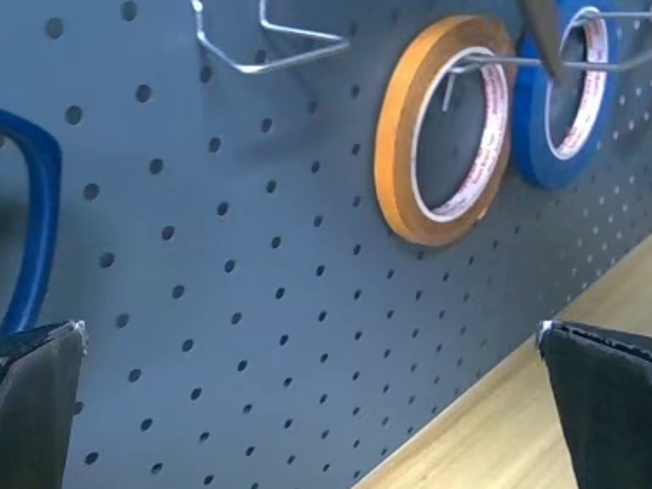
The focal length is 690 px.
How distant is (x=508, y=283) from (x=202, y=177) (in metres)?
0.26

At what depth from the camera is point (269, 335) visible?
288 mm

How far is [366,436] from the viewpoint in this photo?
37.0 centimetres

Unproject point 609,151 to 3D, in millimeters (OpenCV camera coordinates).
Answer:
(194, -63, 494)

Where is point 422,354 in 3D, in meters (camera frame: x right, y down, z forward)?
(0.053, 0.062, 0.385)

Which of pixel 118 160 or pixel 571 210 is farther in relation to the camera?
pixel 571 210

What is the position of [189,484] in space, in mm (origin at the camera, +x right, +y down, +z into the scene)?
(-58, 103, 282)

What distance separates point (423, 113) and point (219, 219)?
4.34 inches

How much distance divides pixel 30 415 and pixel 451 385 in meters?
0.37

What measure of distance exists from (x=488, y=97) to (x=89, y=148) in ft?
0.72

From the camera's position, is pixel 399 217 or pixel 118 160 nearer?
pixel 118 160

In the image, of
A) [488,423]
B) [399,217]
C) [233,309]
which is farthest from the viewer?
[488,423]

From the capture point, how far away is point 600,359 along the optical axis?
3.74 inches

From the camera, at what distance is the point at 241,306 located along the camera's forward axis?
0.27m

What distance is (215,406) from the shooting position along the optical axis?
27.8 centimetres

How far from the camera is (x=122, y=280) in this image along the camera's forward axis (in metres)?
0.22

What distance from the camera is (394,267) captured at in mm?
339

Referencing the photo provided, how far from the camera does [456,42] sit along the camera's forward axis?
306mm

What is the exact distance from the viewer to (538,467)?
0.38 m

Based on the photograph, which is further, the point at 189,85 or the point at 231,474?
the point at 231,474

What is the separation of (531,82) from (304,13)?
15.4 centimetres

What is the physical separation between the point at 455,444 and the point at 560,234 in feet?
0.54

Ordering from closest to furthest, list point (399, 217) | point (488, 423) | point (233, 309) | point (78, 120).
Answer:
1. point (78, 120)
2. point (233, 309)
3. point (399, 217)
4. point (488, 423)
